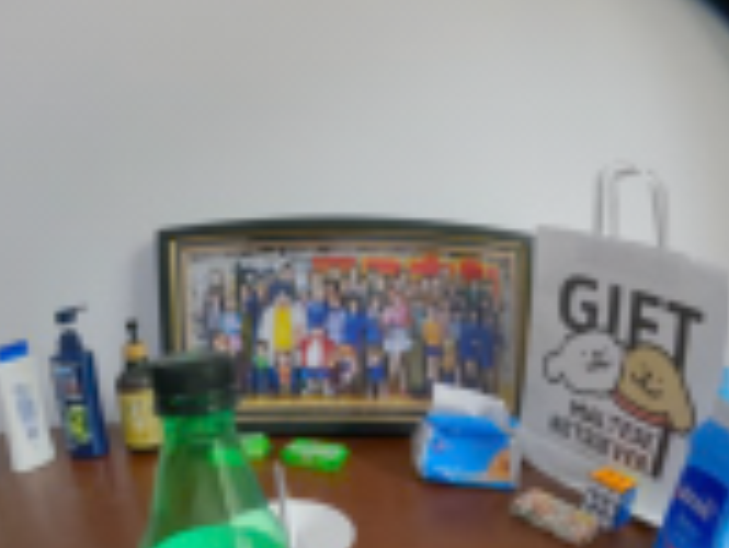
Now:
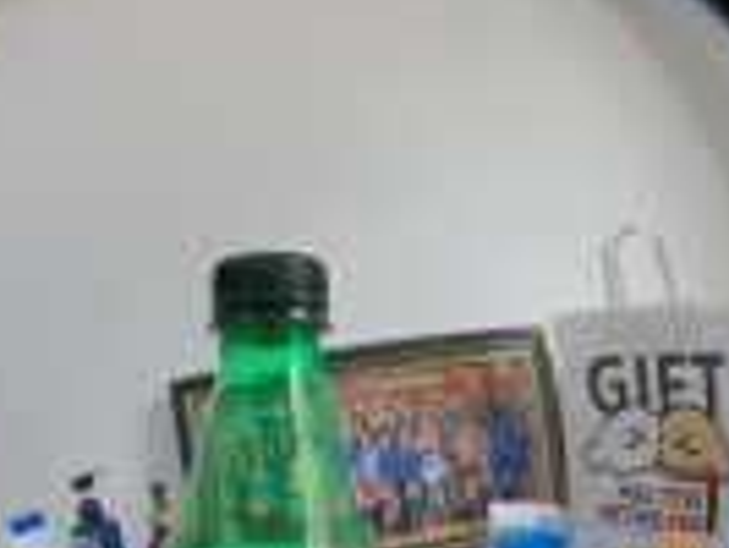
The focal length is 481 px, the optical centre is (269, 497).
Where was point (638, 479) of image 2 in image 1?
[592, 401]
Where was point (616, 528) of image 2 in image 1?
[563, 442]
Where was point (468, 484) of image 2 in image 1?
[429, 364]
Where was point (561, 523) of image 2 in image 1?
[505, 420]
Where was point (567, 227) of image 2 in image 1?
[585, 153]
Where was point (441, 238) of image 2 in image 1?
[448, 133]
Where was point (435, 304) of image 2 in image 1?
[430, 191]
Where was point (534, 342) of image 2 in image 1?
[521, 246]
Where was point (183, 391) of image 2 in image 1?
[169, 238]
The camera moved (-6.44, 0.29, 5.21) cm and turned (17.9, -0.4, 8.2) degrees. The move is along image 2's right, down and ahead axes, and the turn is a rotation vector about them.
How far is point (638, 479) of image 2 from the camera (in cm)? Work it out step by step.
In image 1: (592, 401)
Lens distortion: too large to triangulate
Estimated depth: about 48.6 cm
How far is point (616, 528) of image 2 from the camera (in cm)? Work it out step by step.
In image 1: (563, 442)
Lens distortion: too large to triangulate
Estimated depth: about 52.7 cm
